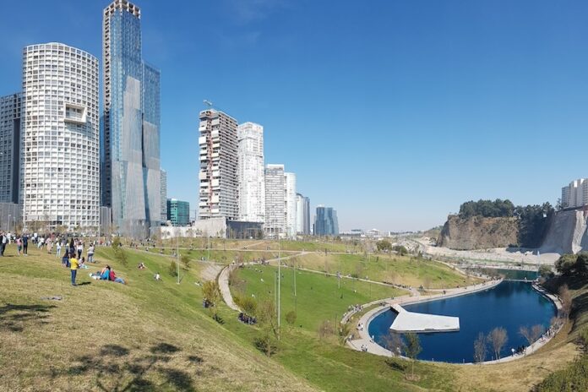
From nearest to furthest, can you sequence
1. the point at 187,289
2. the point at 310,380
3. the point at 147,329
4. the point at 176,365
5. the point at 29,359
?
the point at 29,359 < the point at 176,365 < the point at 147,329 < the point at 310,380 < the point at 187,289

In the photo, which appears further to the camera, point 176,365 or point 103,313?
point 103,313

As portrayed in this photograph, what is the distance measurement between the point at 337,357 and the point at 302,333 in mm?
9178

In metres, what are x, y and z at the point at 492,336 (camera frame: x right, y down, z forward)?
(32.59, 23.04, 62.38)

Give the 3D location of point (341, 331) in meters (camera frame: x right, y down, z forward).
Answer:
(7.34, 20.84, 58.53)

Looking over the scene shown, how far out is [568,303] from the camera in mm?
79688

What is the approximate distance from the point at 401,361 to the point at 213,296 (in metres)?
20.3

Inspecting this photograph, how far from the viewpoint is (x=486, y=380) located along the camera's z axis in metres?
33.7

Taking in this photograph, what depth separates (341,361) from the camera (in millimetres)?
36781

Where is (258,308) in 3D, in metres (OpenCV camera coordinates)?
(-3.87, 12.14, 41.00)

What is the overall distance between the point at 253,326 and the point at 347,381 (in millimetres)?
14919

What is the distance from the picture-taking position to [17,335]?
15.0 m

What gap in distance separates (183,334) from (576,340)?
45903 millimetres

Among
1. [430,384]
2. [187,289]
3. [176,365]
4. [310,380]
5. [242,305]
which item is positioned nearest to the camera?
[176,365]

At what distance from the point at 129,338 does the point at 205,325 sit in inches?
444

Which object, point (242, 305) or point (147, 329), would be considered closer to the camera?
point (147, 329)

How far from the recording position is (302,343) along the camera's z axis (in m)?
40.0

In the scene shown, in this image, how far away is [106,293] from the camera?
84.6ft

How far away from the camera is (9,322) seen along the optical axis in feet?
53.1

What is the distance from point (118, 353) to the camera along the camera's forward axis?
15812 mm

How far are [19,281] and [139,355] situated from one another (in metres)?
13.0

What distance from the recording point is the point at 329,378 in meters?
28.1
